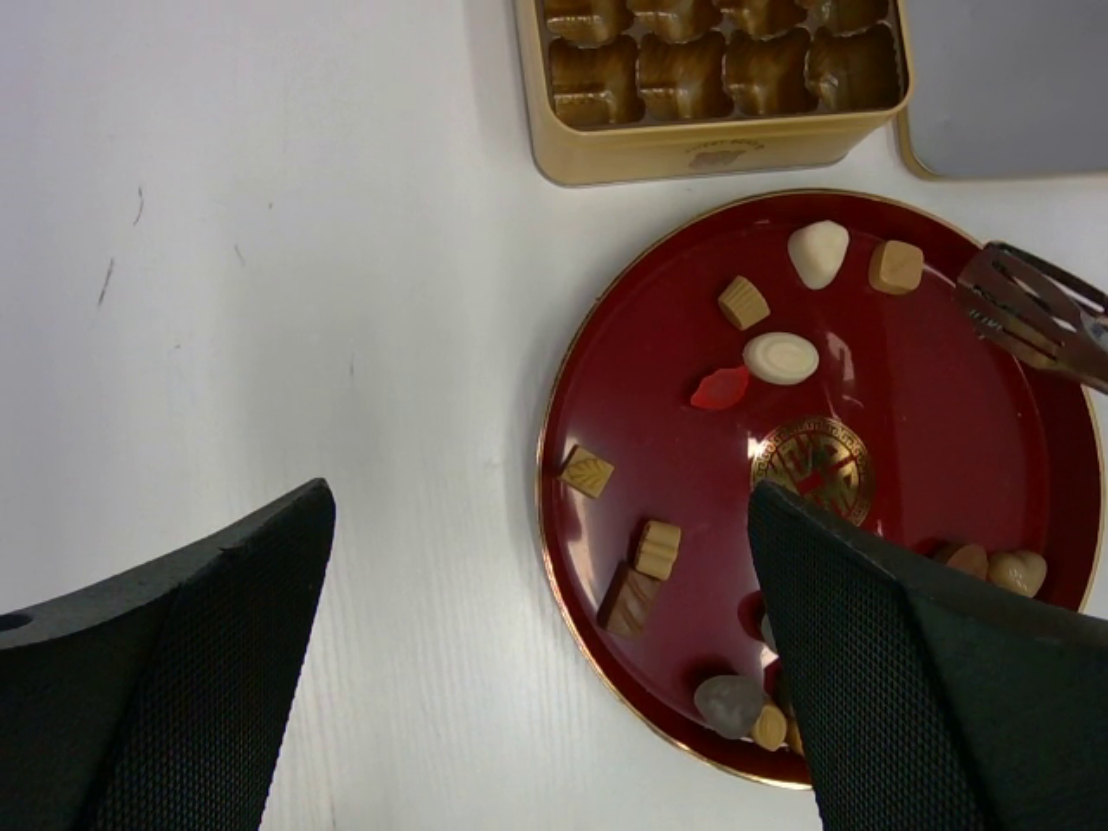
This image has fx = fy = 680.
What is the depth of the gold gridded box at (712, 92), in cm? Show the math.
Actual span ≈ 18.5 cm
Edges: (527, 92), (909, 92)
Apparent span = 909 - 527 = 382 px
Depth = focal length · actual span / apparent span = 680 · 18.5 / 382 = 32.9 cm
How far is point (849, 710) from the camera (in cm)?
10.2
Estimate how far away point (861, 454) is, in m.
0.365
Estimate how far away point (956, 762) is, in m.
0.075
